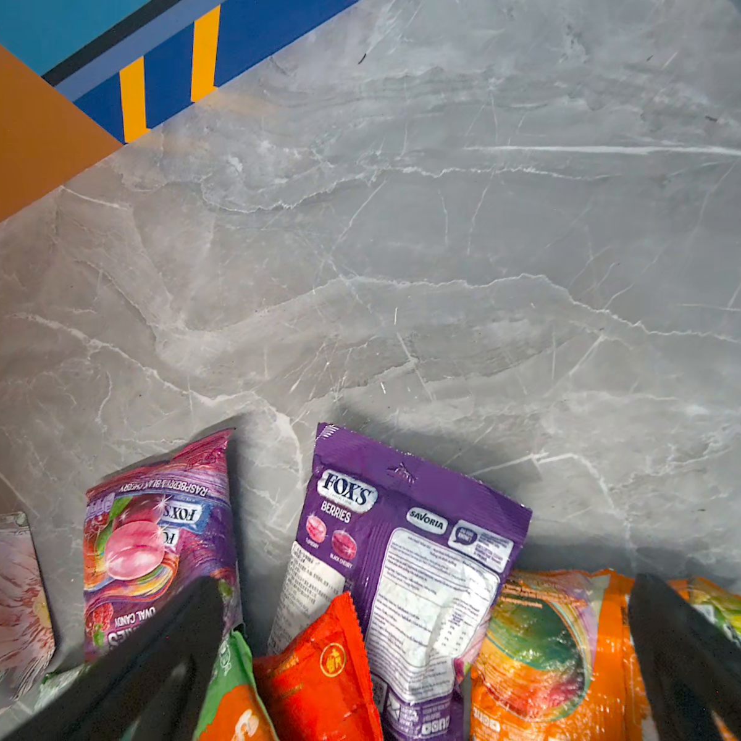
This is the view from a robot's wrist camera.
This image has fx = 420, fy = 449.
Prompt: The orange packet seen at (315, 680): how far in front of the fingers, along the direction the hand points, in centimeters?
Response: 4.9 cm

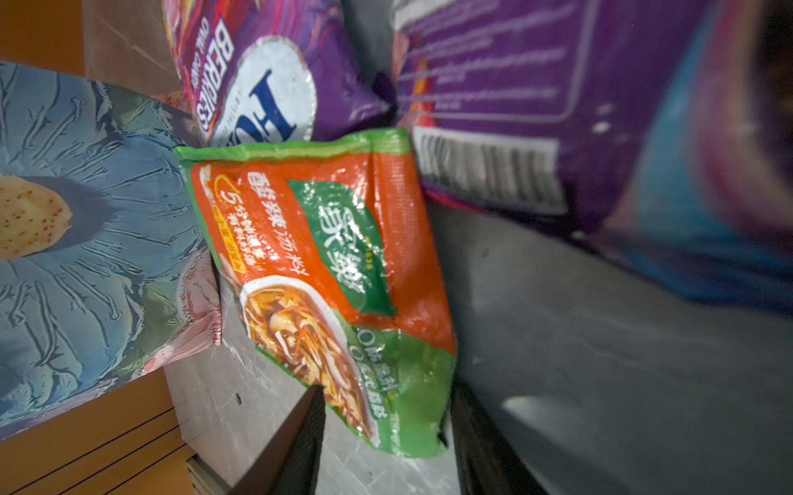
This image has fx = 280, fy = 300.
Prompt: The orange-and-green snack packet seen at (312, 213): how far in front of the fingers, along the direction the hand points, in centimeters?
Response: 1.9 cm

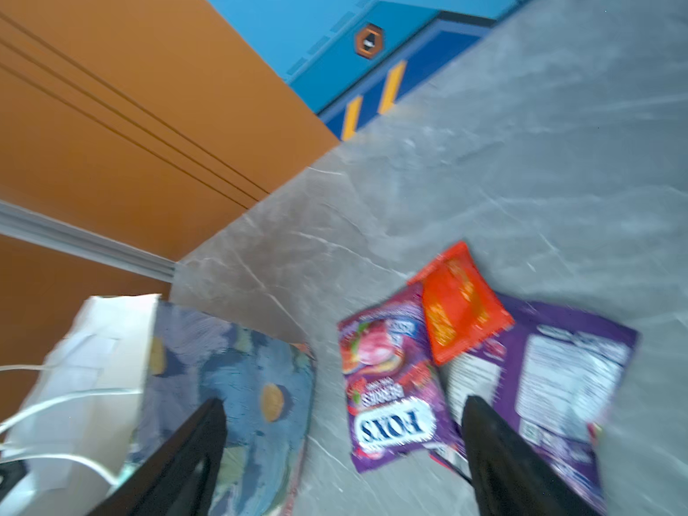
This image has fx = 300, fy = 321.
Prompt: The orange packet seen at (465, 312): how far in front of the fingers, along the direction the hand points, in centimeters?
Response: 18.0 cm

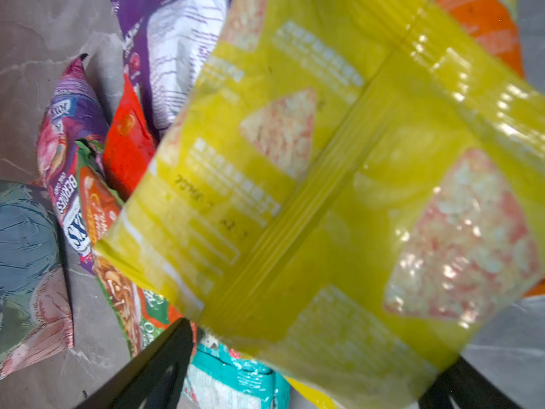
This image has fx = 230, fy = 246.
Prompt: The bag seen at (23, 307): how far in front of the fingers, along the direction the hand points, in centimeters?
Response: 10.7 cm

